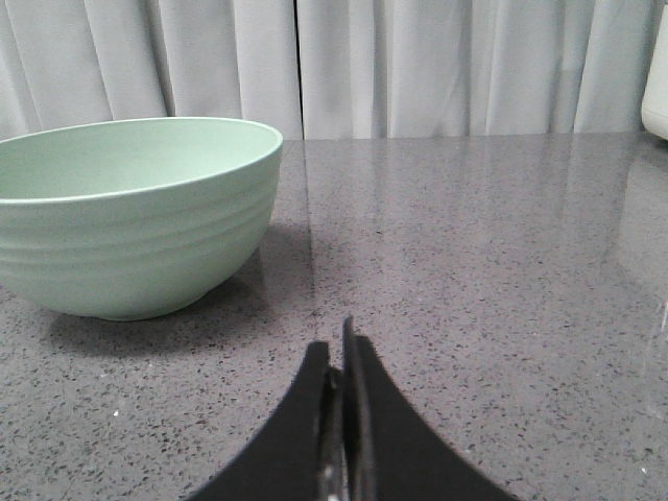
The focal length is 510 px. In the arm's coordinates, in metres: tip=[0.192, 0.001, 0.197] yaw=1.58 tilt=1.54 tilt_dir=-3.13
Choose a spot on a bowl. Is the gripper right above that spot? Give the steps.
Bowl: pixel (125, 224)
Spot straight below the gripper: below the image
Offset right in the image ≈ -0.098 m
Offset up in the image ≈ 0.123 m
Image right, in the arm's axes = (cos(yaw), sin(yaw)) = (cos(1.58), sin(1.58)) = (-0.009, 1.000)
Image up, in the arm's axes = (-sin(yaw), cos(yaw)) = (-1.000, -0.009)
Move = offset right · image right + offset up · image up = -0.098 · (-0.009, 1.000) + 0.123 · (-1.000, -0.009) = (-0.122, -0.099) m
New position = tip + move = (0.192, 0.001) + (-0.122, -0.099) = (0.070, -0.098) m
Length of the move = √((-0.122)² + (-0.099)²) = 0.157 m
Lined up (within 0.02 m)? 0.157 ≥ 0.02, so no
